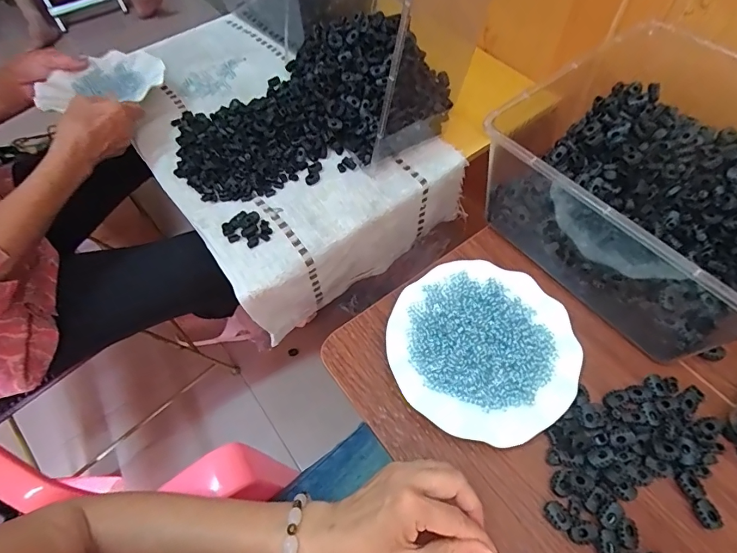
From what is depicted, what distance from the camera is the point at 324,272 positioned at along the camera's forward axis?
1.880 ft

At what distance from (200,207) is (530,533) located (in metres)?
0.535

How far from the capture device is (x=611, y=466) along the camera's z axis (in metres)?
0.361

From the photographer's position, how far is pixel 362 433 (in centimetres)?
51.0

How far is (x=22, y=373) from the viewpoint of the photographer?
57.0cm

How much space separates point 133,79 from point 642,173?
0.729 metres

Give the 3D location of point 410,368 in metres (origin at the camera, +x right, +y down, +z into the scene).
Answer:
(0.041, 0.090, 0.411)

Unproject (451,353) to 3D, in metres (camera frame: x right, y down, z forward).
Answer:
(0.082, 0.076, 0.414)

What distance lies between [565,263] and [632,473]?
20.8 cm

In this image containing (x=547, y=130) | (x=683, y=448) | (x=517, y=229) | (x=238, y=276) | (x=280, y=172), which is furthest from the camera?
(x=547, y=130)

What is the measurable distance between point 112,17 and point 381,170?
1620 millimetres

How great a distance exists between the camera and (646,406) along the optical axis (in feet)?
1.294

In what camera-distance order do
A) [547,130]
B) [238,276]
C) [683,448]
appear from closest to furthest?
[683,448] → [238,276] → [547,130]

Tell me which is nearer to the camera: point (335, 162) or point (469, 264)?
point (469, 264)

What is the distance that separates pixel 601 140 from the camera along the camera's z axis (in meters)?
0.496

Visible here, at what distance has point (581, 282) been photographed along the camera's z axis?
0.447 meters

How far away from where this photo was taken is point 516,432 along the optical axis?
1.243 ft

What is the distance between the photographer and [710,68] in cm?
49.0

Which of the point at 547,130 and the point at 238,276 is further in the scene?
the point at 547,130

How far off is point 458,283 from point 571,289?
0.125 meters

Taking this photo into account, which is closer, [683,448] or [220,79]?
[683,448]

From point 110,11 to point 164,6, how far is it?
23.0 centimetres

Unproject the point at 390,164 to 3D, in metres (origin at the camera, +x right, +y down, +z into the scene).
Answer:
(0.032, -0.163, 0.610)
